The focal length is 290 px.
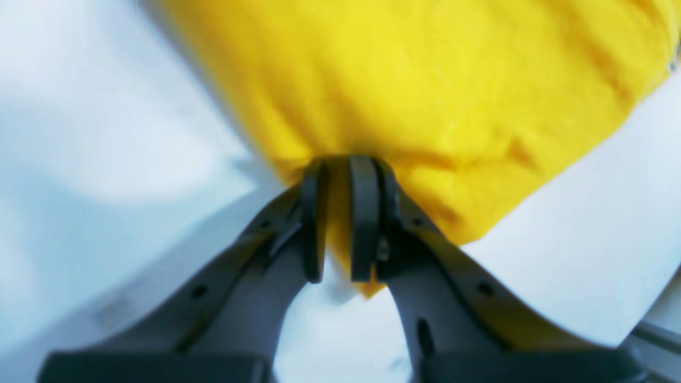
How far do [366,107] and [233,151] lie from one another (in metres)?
0.057

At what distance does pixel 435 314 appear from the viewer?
0.069 m

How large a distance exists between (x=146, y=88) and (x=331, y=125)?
7.0cm

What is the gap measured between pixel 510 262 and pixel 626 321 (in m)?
0.102

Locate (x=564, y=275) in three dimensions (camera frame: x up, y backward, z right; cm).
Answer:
(-4.8, -16.8, 12.8)

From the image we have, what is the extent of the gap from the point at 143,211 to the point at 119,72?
0.052 metres

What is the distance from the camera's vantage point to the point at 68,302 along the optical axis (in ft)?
0.351

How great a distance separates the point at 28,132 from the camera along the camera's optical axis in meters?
0.100

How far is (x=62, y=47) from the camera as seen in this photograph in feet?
0.327

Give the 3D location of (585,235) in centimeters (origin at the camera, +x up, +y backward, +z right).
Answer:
(-2.4, -16.9, 14.1)

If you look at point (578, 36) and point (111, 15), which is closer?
point (111, 15)

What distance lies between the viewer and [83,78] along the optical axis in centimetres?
10.2

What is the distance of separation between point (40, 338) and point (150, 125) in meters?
0.090

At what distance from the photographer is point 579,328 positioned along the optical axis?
175 millimetres

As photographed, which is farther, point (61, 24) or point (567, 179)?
point (567, 179)

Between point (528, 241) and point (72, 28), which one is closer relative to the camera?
point (72, 28)

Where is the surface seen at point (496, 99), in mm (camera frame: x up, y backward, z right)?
(49, -147, 77)

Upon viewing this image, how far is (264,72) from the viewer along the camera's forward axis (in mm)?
110

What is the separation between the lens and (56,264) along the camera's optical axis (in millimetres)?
105

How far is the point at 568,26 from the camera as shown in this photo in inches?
5.94

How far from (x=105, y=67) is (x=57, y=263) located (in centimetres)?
7.4
